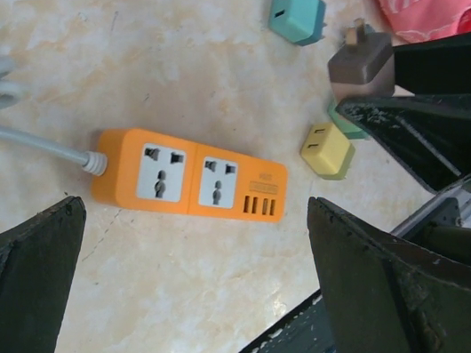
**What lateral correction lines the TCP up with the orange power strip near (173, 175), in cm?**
left by 1.3 cm

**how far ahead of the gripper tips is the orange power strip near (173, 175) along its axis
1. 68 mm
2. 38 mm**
1

